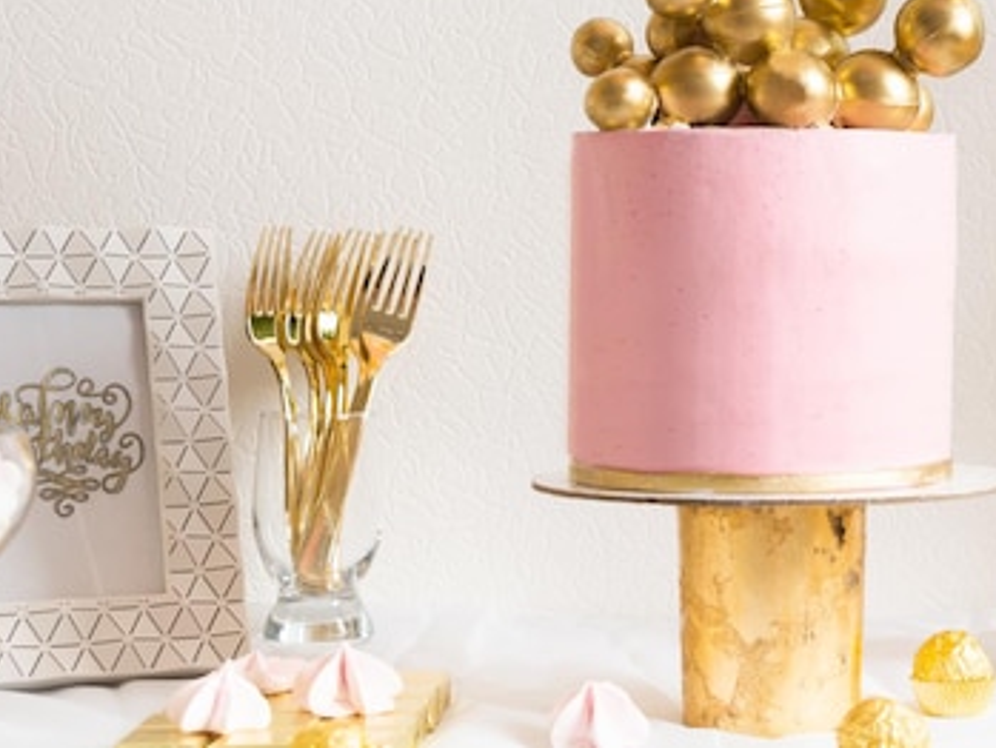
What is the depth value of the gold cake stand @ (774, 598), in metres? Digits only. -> 1.367
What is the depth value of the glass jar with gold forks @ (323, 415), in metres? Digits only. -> 1.519
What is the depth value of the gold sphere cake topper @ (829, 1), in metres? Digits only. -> 1.419
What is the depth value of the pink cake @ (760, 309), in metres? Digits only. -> 1.338
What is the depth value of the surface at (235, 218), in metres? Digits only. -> 1.621
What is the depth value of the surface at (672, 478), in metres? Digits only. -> 1.338
